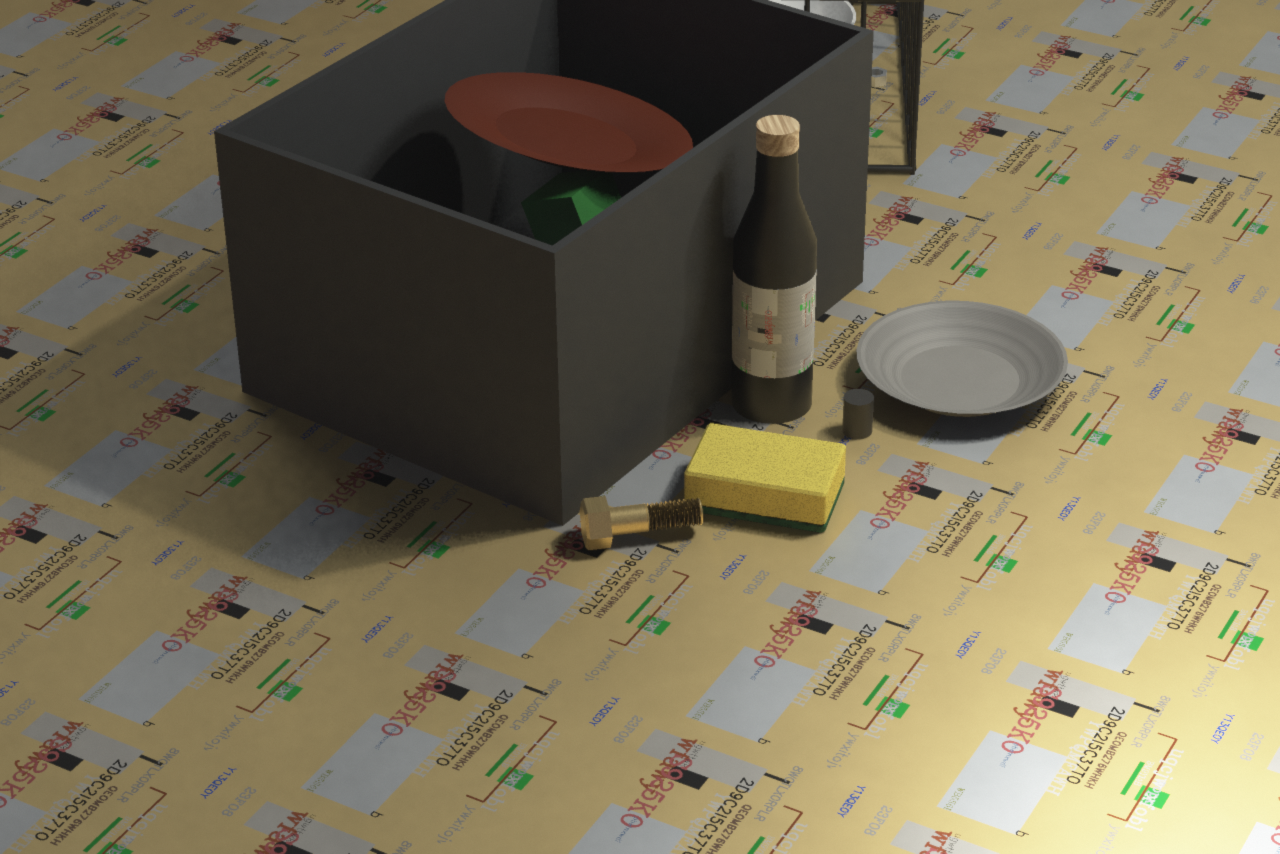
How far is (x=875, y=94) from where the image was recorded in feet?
7.97

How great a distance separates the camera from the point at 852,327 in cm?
210.4

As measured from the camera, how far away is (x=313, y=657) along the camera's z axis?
1773mm

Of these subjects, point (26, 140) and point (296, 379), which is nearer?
point (296, 379)

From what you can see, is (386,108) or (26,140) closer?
(386,108)

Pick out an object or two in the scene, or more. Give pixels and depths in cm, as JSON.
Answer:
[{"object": "plate", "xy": [962, 357], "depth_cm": 205.9}]

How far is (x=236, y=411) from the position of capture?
79.30 inches

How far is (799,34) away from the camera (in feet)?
6.80

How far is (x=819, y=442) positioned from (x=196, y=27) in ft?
3.04

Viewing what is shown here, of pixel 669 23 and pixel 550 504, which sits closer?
pixel 550 504

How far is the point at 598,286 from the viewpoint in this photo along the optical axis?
1.83 metres

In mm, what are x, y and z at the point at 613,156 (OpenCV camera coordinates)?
(-20, -202, 2029)

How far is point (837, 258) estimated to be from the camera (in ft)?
6.92

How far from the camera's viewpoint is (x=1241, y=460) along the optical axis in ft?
6.40

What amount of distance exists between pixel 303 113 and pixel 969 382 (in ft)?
1.75

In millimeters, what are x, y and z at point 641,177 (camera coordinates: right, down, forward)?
(1, -206, 2239)

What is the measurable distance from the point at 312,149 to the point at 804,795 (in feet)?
2.12

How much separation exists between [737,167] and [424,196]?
31.5 cm
